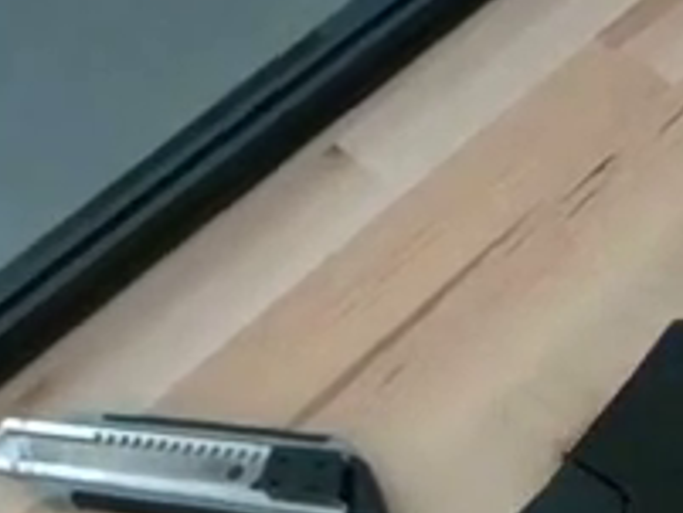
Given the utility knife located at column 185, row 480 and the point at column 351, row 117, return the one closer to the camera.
utility knife located at column 185, row 480
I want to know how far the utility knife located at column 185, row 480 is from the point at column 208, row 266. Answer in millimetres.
95
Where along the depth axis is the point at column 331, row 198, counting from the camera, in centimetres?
43.8
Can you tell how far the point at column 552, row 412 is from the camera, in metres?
0.350
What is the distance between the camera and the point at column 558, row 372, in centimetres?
35.7
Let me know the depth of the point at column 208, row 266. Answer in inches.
17.4
